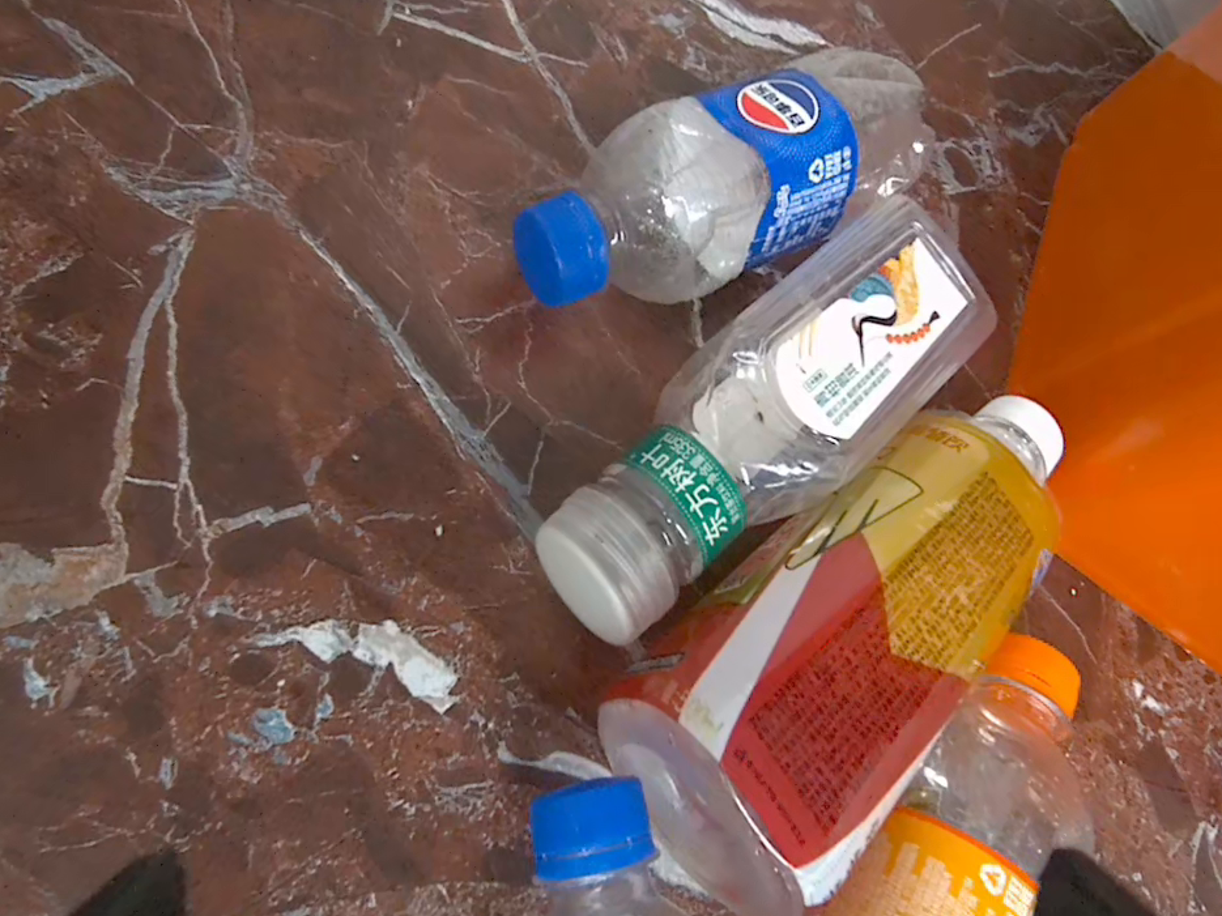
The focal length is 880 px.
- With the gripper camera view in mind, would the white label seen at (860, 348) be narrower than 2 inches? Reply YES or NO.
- YES.
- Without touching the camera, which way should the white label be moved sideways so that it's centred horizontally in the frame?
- Left.
